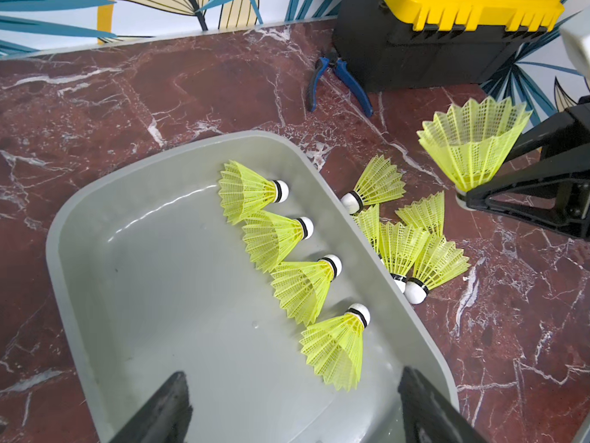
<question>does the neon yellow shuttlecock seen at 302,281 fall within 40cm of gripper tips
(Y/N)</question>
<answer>Y</answer>
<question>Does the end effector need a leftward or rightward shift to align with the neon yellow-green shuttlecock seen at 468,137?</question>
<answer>Right</answer>
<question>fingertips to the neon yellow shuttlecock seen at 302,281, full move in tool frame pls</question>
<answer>Right by 8mm, down by 98mm, forward by 174mm</answer>
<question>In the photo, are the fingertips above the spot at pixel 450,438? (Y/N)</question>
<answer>Y</answer>
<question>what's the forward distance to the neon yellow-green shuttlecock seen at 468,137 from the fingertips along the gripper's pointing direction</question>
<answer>Roughly 162mm</answer>
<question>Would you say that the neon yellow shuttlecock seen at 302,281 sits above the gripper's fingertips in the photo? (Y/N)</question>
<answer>Y</answer>
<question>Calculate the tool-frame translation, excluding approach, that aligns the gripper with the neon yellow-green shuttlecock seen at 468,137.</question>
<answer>Right by 134mm, up by 39mm</answer>
